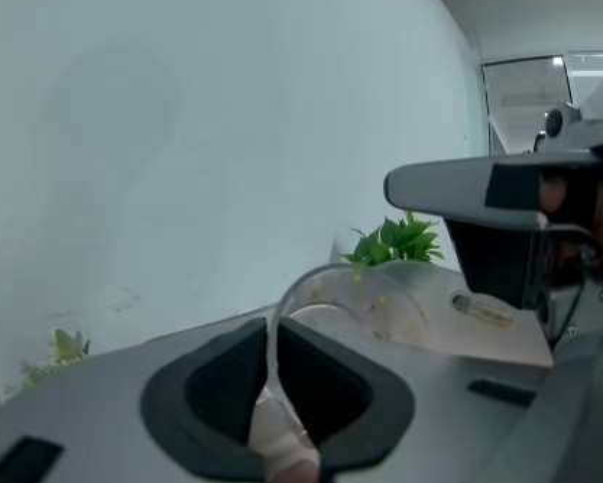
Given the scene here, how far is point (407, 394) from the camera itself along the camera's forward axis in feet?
0.186

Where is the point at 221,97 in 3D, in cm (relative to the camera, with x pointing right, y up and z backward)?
(-14.3, 26.8, -33.4)

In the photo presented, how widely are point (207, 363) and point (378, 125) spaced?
0.757 metres

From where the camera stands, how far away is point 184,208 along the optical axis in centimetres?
34.9

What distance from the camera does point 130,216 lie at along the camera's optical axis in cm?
29.4

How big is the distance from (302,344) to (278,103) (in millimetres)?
467

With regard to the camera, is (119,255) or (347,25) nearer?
(119,255)

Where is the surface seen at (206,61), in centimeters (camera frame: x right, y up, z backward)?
(-16.7, 32.9, -29.3)

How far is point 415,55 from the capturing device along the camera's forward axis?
733mm

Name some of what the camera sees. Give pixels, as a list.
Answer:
- glass wall (362, 305)

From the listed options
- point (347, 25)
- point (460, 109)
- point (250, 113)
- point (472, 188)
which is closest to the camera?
point (472, 188)

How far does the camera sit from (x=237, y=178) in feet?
1.306

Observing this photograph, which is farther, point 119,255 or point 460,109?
point 460,109

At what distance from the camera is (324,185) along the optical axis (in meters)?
0.542

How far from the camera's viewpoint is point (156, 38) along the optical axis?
0.745ft

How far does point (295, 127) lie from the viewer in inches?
17.69

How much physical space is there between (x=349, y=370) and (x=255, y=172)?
408 mm

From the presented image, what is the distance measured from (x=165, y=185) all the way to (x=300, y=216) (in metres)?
0.303
